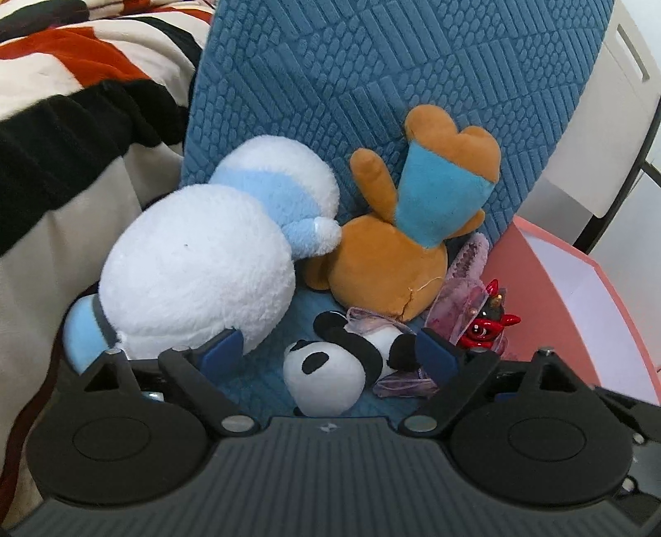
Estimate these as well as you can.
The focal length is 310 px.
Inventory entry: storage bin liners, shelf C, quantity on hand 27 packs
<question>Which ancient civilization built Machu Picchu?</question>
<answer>Machu Picchu was built by the Inca.</answer>
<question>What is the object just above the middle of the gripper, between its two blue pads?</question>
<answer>a panda plush</answer>
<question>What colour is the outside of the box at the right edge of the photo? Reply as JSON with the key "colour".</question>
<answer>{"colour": "pink"}</answer>
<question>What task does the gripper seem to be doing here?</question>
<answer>picking up soft toys</answer>
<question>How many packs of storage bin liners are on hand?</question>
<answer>27 packs</answer>
<question>What depth does the camera see the surface at (x=454, y=18) at, in meters? Number only.</question>
<answer>0.191</answer>
